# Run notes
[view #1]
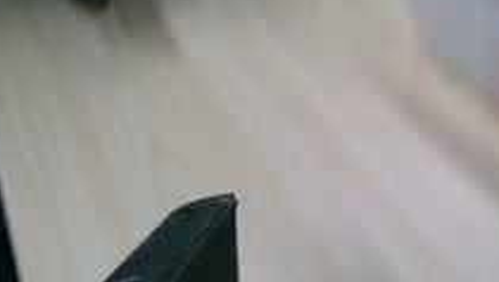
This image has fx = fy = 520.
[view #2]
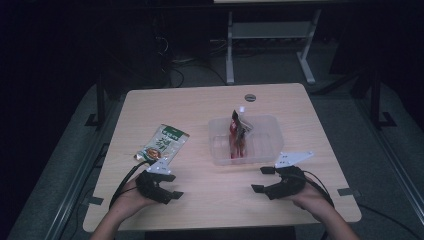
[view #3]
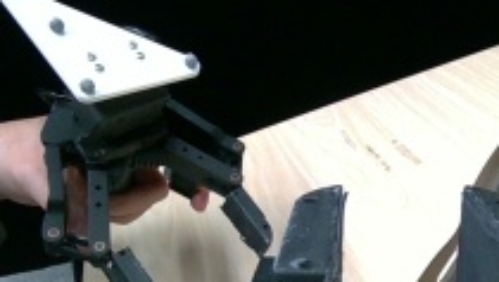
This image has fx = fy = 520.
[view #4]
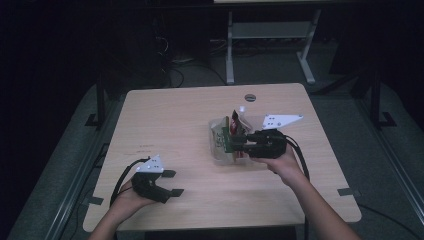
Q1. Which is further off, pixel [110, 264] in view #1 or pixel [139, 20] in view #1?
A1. Pixel [139, 20] in view #1.

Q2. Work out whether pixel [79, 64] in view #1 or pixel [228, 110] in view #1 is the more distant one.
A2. Pixel [79, 64] in view #1.

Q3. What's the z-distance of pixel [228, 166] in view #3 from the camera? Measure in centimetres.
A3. 32.3 centimeters.

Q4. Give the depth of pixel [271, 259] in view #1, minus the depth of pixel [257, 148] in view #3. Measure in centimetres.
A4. -34.1 centimeters.

